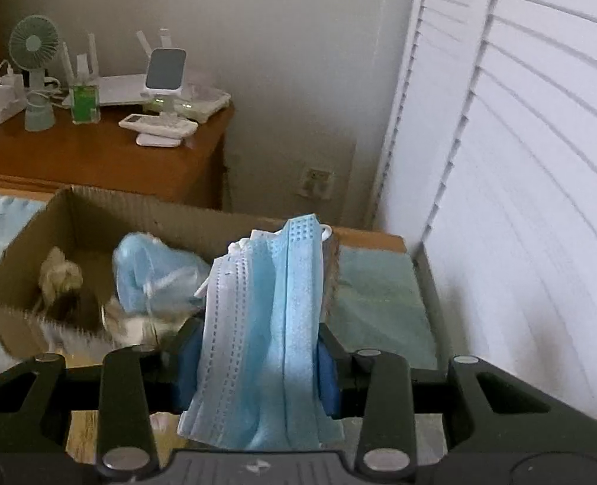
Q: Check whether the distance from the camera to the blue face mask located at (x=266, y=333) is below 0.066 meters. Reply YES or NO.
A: NO
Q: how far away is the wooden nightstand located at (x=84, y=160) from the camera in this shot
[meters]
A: 0.624
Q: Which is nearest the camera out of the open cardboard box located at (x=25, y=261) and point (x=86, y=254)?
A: open cardboard box located at (x=25, y=261)
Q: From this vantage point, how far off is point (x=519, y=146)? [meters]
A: 0.285
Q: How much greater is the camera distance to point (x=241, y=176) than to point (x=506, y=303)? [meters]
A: 0.742
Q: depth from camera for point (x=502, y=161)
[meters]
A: 0.313
